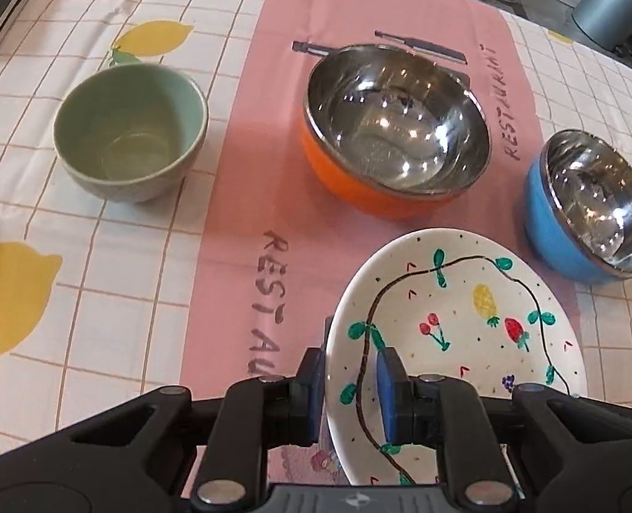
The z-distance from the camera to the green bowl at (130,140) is 293 mm.
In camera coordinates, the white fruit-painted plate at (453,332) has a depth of 187 mm.
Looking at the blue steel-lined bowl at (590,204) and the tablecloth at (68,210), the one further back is the blue steel-lined bowl.
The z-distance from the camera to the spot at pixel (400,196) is 255 mm.
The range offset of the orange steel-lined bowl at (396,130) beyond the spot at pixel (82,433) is 234 mm.
